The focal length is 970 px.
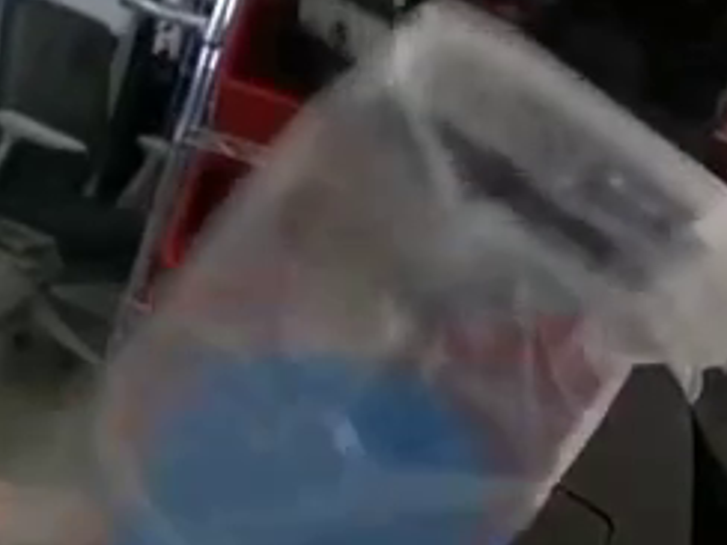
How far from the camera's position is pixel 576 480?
2.87 inches

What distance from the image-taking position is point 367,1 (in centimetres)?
28.2

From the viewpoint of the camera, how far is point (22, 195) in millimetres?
2939

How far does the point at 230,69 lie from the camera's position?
1.761m

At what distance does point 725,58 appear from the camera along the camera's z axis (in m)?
0.243

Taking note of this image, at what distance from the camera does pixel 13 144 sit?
2891 mm

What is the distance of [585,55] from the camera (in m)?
0.245

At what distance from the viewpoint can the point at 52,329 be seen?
10.270 feet

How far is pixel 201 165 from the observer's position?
1.839 m
